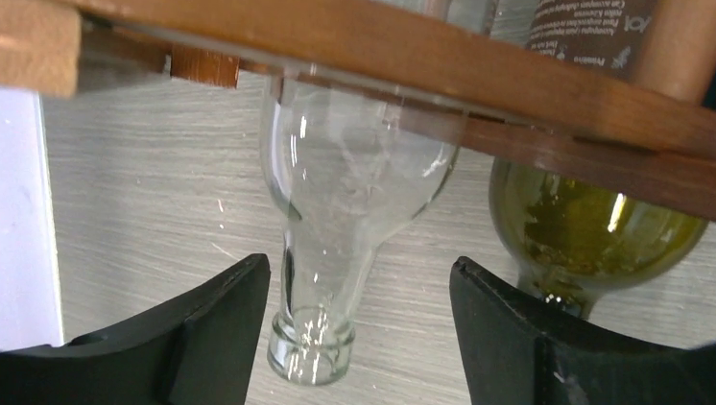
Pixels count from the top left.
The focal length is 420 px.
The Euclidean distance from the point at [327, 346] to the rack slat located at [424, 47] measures one hundred seven millimetres.
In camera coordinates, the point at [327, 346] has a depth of one hundred thirty-four millimetres.
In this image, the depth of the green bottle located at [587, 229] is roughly one hundred thirty-seven millimetres.
